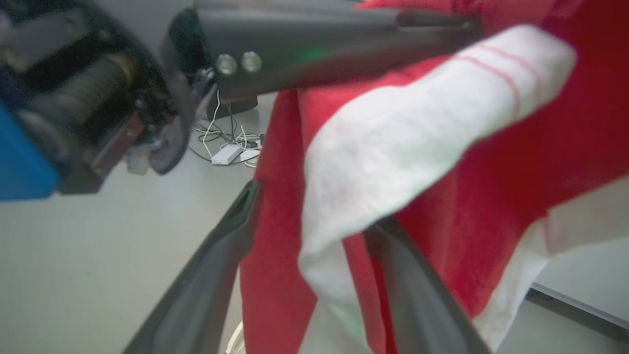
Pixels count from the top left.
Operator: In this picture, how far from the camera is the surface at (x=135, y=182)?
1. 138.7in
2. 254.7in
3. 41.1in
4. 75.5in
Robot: 3
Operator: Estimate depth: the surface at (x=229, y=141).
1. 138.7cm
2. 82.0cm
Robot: 1
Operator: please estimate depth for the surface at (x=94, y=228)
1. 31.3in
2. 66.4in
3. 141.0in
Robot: 1
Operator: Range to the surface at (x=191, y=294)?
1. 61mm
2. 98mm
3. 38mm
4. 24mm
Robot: 1
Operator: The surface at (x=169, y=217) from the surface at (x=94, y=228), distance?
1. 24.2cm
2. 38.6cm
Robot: 1
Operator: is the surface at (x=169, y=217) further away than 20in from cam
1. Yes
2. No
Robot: 1
